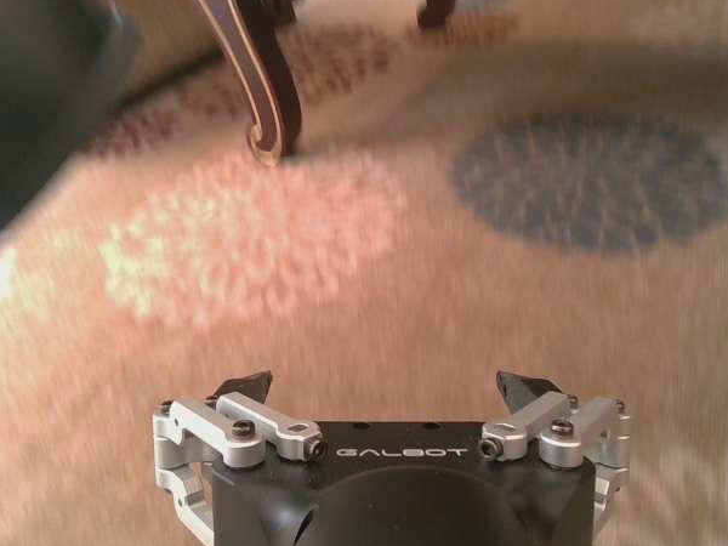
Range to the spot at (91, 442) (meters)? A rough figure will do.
0.45 meters.

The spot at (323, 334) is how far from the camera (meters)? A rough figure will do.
0.52 meters.

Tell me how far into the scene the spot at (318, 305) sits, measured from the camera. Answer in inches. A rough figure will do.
22 inches.

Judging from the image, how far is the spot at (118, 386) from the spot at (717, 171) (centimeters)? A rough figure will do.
78 centimeters.

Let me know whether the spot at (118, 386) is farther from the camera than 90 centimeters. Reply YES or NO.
NO.

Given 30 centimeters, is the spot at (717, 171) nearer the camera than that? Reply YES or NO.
NO.

